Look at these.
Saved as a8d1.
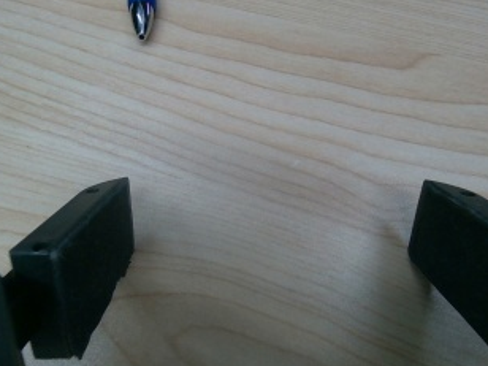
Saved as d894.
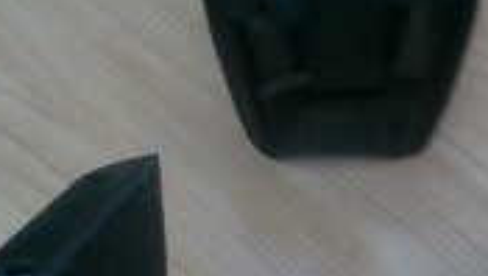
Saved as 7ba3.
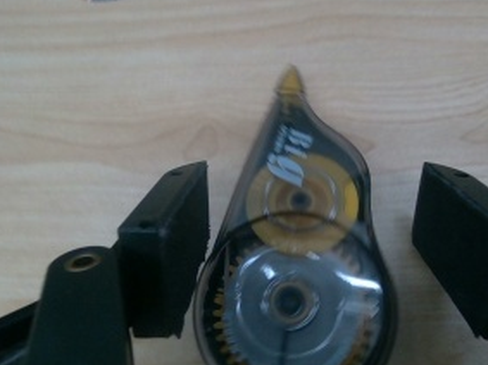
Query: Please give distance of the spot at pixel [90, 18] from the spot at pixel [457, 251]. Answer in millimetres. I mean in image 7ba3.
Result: 180 mm
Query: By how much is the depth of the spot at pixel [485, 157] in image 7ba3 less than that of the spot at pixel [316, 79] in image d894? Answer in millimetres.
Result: 49 mm
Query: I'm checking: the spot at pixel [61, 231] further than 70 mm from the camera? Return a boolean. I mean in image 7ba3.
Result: true
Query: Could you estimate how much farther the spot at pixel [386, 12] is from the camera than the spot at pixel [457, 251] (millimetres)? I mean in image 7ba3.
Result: 74 mm
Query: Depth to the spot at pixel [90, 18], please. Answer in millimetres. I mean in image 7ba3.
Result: 178 mm
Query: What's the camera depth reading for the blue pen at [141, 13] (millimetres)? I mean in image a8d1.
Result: 137 mm
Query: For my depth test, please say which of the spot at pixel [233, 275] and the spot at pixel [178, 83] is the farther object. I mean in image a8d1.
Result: the spot at pixel [178, 83]
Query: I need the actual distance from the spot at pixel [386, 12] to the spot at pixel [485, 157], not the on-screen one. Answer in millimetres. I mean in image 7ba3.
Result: 73 mm
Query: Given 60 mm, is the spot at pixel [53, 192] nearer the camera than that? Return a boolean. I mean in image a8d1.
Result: false
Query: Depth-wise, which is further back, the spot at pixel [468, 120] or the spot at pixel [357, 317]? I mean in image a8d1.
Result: the spot at pixel [468, 120]
